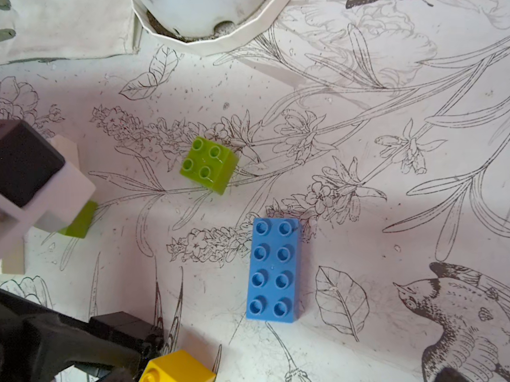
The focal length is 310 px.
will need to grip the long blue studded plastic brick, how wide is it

3.2 centimeters

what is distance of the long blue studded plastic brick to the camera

20.4 centimeters

